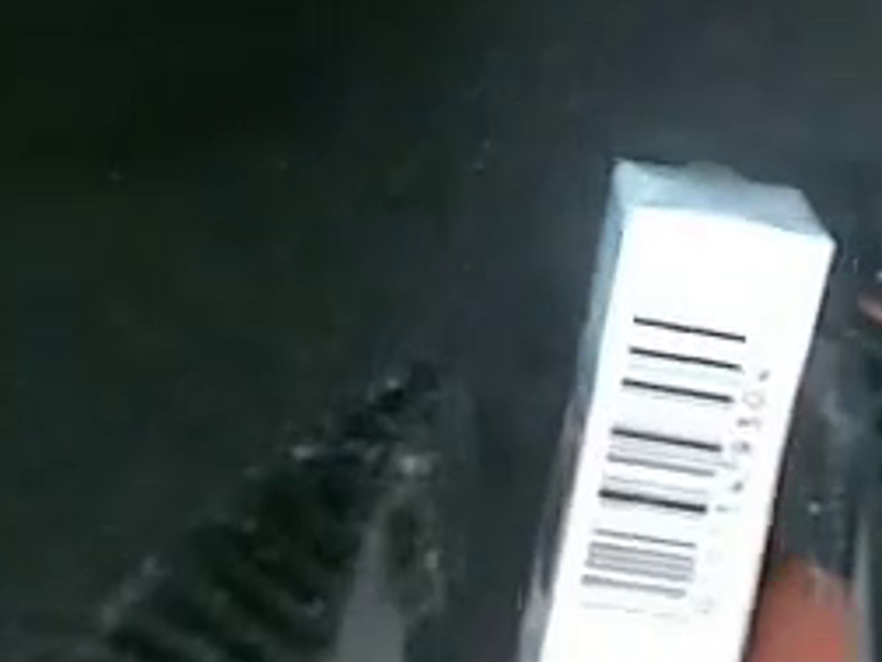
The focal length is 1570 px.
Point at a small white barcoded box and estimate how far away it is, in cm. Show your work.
Position in the image: (663, 534)
Edge pixels: (554, 524), (760, 565)
Size in pixels = √((760 − 554)² + (565 − 524)²) = 210 px
Real size ≈ 1.7 cm
Distance from the camera = focal length × real size ÷ size in pixels = 1570 × 1.7 ÷ 210 = 12.7 cm
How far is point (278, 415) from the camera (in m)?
0.135
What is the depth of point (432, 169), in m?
0.128
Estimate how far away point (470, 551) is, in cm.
13.8
